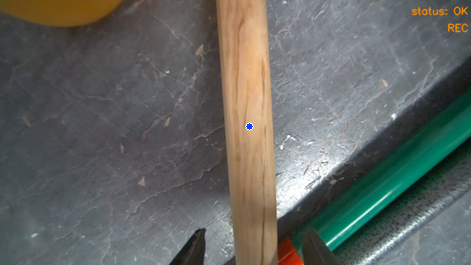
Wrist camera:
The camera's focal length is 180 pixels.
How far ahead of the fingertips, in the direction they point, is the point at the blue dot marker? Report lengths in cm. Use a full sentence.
The axial distance from the jaws to the point at the blue dot marker is 1.7 cm.
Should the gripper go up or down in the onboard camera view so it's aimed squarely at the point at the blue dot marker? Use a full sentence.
In the gripper's camera frame, the direction toward the point at the blue dot marker is up.
